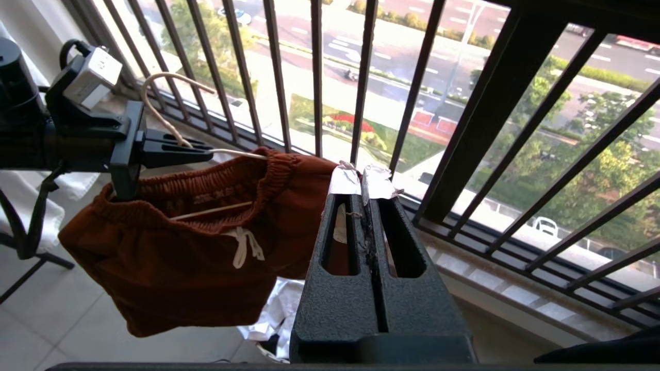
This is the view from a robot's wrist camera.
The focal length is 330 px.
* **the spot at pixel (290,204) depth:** 43.1 cm.
